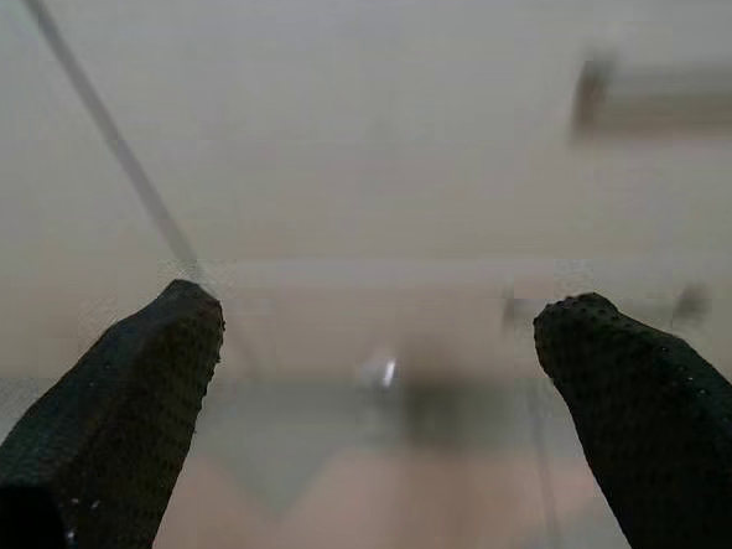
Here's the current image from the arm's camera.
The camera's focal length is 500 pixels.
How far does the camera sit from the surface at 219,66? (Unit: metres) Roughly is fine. Estimated at 0.32 m.
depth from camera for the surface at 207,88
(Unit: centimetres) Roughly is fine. That's 33 cm.
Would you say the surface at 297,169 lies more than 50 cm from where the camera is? Nope.
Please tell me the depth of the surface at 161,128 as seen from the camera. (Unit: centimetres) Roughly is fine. Roughly 36 cm.
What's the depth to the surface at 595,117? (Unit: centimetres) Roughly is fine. Roughly 33 cm from the viewpoint.
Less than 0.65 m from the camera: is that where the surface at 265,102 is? Yep.
